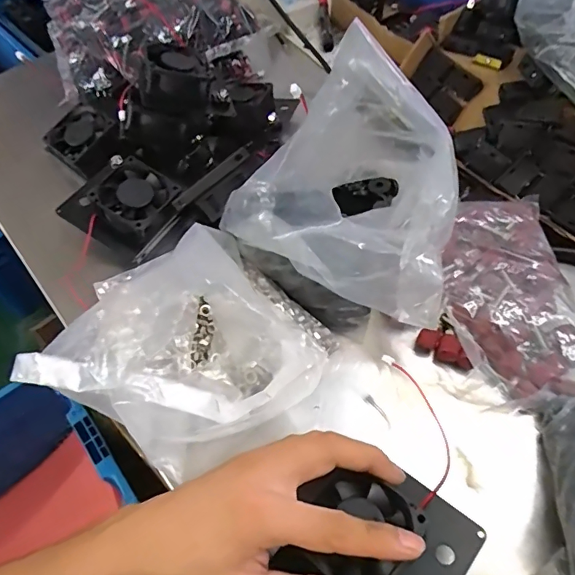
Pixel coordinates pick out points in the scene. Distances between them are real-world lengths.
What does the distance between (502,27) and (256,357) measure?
435mm

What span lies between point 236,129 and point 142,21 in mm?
152

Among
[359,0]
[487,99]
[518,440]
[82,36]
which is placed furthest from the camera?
[359,0]

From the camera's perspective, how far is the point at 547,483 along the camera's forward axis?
30.3cm

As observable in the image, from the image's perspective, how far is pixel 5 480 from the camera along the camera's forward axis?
100.7 centimetres

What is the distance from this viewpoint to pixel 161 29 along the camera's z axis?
0.475m

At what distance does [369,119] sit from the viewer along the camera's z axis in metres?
0.342

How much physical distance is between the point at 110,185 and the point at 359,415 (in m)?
0.298

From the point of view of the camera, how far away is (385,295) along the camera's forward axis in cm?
32.6

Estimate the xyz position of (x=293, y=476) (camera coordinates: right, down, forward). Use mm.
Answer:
(3, 106, 257)

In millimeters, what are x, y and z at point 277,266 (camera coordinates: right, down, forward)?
(-8, -16, 357)

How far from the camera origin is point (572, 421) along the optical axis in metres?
0.300

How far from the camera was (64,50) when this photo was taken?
56.0cm

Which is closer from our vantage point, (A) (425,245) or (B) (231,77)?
(A) (425,245)

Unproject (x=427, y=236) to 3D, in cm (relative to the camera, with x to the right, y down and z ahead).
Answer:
(9.3, -3.4, 30.4)

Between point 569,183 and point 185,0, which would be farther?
point 185,0

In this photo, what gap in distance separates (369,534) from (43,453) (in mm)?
1028

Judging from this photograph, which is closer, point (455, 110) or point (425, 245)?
point (425, 245)

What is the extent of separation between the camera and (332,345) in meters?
0.360

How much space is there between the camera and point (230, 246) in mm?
383

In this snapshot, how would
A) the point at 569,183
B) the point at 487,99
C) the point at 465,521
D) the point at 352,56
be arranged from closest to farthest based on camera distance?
the point at 465,521 < the point at 352,56 < the point at 569,183 < the point at 487,99

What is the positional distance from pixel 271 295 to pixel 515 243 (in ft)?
0.669

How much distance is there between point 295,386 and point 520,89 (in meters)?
0.362
